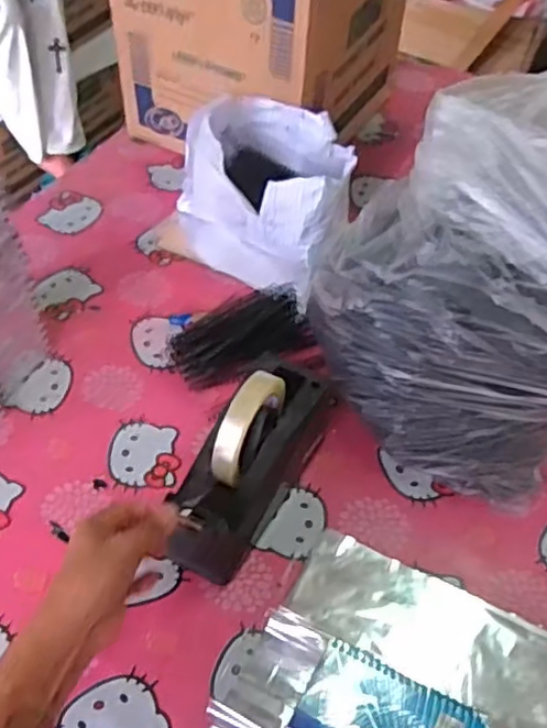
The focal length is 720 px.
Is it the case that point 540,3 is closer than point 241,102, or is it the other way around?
point 241,102

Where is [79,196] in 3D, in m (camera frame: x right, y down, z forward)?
(-0.269, -0.220, 1.033)

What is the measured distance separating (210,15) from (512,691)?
809 mm

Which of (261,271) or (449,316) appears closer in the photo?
(449,316)

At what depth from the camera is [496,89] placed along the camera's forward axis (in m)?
0.743

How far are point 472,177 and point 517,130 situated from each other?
0.171ft

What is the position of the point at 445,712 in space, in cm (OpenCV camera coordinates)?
(13.0, 26.4, 50.6)

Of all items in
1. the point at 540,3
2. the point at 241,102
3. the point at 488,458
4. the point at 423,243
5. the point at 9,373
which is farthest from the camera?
the point at 540,3

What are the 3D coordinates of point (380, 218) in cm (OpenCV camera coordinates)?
(10.1, -13.3, 73.1)

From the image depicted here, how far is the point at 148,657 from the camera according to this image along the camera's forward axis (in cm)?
58.0

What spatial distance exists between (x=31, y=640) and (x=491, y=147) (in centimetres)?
51.7

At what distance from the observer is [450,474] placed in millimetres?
691

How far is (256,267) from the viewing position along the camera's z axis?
0.978 metres

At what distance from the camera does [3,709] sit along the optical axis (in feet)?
1.342

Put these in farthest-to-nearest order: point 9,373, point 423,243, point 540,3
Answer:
point 540,3 → point 9,373 → point 423,243

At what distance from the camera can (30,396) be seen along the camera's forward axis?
774 millimetres

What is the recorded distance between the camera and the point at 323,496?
699 millimetres

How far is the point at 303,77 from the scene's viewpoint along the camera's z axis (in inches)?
36.00

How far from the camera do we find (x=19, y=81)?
1987 millimetres

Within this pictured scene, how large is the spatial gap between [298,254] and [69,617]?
55.5cm

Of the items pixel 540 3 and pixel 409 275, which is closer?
pixel 409 275

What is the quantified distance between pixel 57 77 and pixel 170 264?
53.89 inches

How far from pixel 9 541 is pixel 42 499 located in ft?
0.170
